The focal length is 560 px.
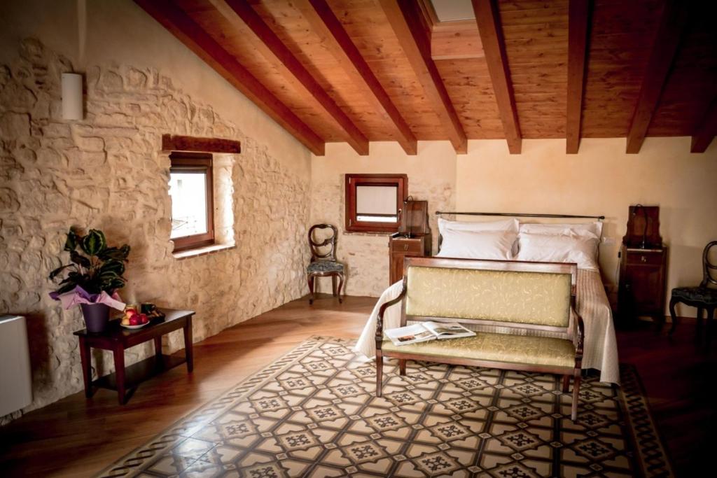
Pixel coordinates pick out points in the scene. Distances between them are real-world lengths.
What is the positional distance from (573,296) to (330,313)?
3.02 meters

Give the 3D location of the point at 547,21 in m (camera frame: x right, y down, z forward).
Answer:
(1.41, -1.63, 4.15)

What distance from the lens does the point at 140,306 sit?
4320 mm

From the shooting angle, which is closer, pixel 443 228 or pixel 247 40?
pixel 247 40

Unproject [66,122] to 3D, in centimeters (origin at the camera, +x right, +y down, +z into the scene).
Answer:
(-205, -82, 391)

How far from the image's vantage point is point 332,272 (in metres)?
6.62

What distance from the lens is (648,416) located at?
3.64 meters

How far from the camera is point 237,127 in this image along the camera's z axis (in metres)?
5.64

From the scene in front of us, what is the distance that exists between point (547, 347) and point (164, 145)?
343cm

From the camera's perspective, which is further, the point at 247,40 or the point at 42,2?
the point at 247,40

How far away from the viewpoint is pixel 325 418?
359 cm

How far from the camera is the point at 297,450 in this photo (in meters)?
3.19

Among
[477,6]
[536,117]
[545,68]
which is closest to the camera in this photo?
[477,6]

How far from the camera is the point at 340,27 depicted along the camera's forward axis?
4500 mm

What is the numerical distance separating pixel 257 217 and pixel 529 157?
3.15m

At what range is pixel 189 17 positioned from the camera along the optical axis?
4.67 metres

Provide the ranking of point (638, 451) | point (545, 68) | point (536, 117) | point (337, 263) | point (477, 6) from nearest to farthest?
1. point (638, 451)
2. point (477, 6)
3. point (545, 68)
4. point (536, 117)
5. point (337, 263)

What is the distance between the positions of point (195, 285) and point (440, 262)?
2.37 metres

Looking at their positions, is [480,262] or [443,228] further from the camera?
[443,228]

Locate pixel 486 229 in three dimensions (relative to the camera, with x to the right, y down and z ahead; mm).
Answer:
(1441, -111, 6266)

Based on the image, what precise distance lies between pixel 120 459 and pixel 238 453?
657mm

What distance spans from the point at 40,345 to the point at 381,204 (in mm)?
4243

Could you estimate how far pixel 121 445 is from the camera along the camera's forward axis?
3289 mm
